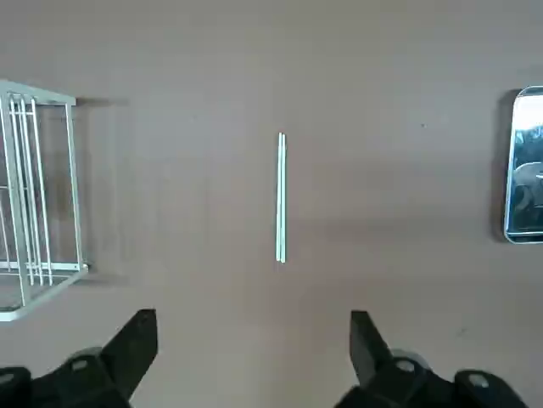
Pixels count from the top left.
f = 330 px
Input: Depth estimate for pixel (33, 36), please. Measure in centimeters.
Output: 54.7
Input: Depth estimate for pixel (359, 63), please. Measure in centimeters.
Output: 54.4
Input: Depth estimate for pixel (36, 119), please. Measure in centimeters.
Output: 54.8
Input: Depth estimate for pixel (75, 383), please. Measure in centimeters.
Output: 8.7
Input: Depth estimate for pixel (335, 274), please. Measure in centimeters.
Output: 60.6
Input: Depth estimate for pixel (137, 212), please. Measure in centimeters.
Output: 59.5
